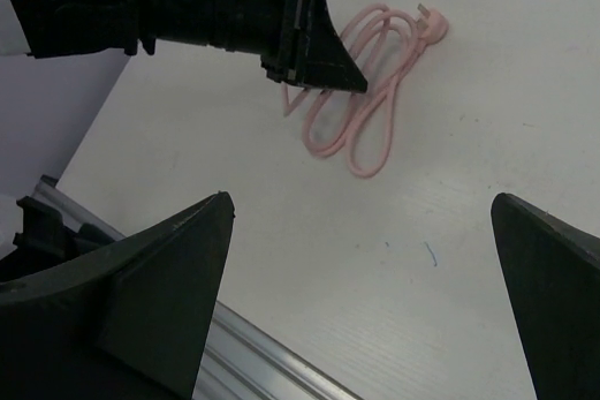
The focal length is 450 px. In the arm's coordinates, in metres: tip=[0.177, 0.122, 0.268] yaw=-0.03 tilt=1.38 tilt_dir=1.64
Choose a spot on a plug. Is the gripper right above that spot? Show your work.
Plug: pixel (433, 27)
Going straight down, the gripper lands at: (522, 305)
Error right in the image ≈ -0.045 m
Error up in the image ≈ 0.288 m
Image right, in the arm's axes = (cos(yaw), sin(yaw)) = (cos(-0.03), sin(-0.03)) = (1.000, -0.030)
Image up, in the arm's axes = (-sin(yaw), cos(yaw)) = (0.030, 1.000)
Move = error right · image right + error up · image up = -0.045 · (1.000, -0.030) + 0.288 · (0.030, 1.000) = (-0.036, 0.289) m
Target = tip + move = (0.177, 0.122) + (-0.036, 0.289) = (0.141, 0.411) m
Distance to move = √((-0.036)² + 0.289²) = 0.291 m
Lined up (within 0.02 m)? 0.291 ≥ 0.02, so no
